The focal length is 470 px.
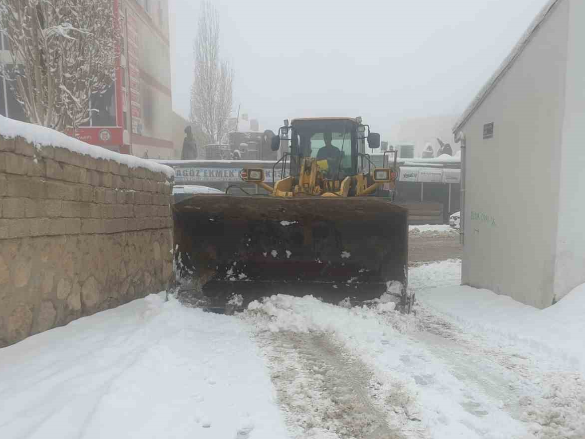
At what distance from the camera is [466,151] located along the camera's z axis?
25.7 feet

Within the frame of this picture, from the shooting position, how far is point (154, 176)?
22.0ft

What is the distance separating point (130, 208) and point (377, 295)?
307 cm

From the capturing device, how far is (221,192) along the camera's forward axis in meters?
15.8

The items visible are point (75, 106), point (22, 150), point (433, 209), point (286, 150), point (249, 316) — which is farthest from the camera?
point (433, 209)

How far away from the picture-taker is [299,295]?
542cm

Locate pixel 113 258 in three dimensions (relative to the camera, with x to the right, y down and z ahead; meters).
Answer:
(-1.91, 0.43, 5.18)

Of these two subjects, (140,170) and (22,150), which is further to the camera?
(140,170)

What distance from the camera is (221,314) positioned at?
5.17 metres

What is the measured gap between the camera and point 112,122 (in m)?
19.1

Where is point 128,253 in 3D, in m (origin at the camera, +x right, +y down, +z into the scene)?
(-1.89, 0.41, 5.62)

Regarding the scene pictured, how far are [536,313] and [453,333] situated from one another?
106cm

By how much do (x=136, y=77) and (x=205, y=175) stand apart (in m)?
7.61

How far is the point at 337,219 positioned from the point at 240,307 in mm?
1528

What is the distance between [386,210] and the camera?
5.24 metres

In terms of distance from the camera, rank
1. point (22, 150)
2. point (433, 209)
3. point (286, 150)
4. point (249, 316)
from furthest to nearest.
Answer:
point (433, 209) > point (286, 150) > point (249, 316) > point (22, 150)

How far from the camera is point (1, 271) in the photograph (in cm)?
339

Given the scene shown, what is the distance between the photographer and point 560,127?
4746 millimetres

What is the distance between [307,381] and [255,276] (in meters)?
2.67

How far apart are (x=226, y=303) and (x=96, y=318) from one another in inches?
54.4

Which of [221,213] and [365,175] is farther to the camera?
[365,175]

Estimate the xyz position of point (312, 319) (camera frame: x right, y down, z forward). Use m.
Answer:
(0.21, 1.00, 4.68)

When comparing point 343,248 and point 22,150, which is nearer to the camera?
point 22,150
